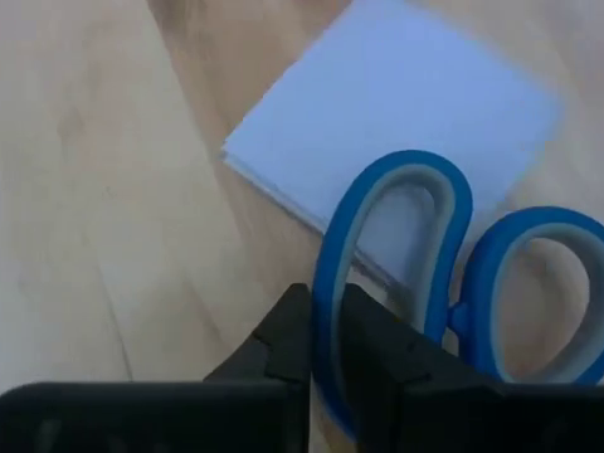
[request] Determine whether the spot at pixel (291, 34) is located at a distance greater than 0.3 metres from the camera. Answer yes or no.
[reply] No
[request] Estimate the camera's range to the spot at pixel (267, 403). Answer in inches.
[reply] About 1.4 inches
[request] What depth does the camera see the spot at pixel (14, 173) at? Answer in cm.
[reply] About 12.9 centimetres
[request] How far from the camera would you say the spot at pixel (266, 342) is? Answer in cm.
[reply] About 7.1 centimetres
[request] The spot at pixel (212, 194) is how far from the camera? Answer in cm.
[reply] About 12.6 centimetres
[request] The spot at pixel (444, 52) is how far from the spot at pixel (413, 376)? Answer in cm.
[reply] About 11.0 centimetres
